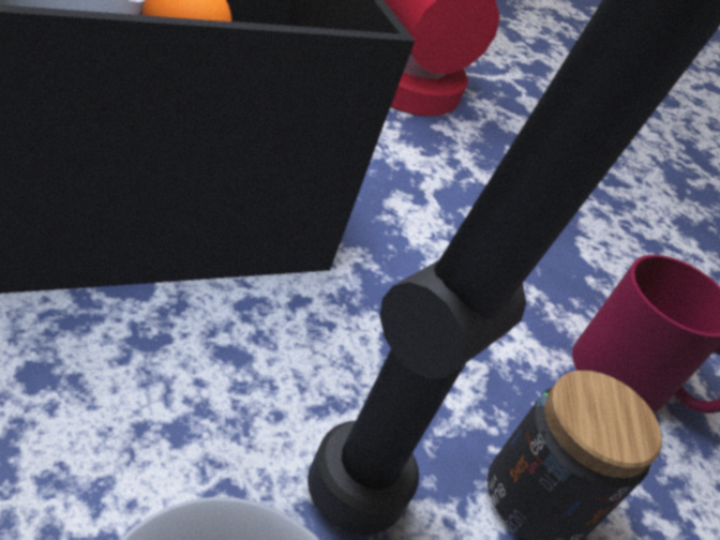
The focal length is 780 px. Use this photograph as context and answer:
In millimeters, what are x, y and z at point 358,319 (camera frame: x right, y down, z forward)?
(-1, 41, 636)

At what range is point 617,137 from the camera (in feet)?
0.992

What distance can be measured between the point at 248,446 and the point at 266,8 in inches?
15.19

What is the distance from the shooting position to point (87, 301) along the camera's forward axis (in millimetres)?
567

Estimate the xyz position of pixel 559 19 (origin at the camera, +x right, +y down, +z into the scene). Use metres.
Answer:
(0.319, -0.400, 1.259)

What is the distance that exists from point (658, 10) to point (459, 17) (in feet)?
1.961

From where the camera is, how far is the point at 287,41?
489mm

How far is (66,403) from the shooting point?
501 millimetres

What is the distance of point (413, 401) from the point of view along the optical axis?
42.4cm

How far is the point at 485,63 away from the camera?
1.061 meters

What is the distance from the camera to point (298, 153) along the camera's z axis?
56.0cm

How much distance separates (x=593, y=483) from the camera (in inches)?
18.68

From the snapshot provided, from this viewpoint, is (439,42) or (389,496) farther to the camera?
(439,42)

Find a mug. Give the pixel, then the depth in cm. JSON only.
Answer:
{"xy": [659, 342], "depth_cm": 60.1}

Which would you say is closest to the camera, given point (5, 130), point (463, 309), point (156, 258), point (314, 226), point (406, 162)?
point (463, 309)

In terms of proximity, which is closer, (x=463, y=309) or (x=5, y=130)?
(x=463, y=309)

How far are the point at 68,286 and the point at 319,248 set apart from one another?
0.201 m

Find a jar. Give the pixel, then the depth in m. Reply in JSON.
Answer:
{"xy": [573, 458], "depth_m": 0.477}

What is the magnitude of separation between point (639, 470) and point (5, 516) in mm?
373
